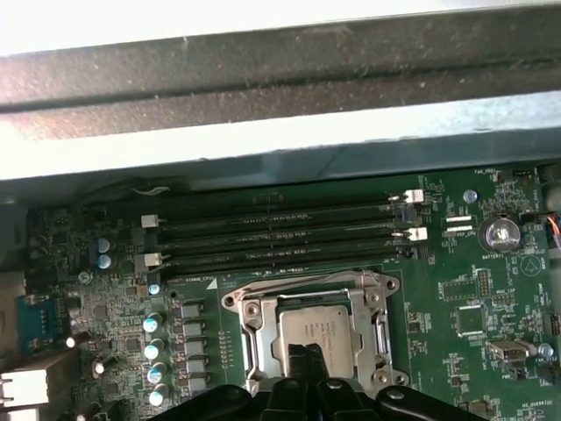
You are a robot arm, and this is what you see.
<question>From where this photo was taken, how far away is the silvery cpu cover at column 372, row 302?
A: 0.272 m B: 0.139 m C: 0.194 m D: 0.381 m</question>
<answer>C</answer>
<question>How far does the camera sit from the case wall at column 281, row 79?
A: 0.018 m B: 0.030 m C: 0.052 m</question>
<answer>C</answer>
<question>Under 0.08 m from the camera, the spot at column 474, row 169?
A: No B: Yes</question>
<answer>A</answer>
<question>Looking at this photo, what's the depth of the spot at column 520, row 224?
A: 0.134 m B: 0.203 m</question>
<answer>B</answer>
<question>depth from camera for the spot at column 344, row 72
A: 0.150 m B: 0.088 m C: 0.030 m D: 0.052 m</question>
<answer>D</answer>
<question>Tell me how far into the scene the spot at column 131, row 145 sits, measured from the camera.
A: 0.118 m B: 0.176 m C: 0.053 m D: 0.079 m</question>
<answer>C</answer>
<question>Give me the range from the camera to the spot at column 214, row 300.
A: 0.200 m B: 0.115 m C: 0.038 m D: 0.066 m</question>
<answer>A</answer>
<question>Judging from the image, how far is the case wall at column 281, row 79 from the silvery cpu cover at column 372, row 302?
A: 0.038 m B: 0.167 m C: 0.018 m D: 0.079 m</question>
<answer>B</answer>
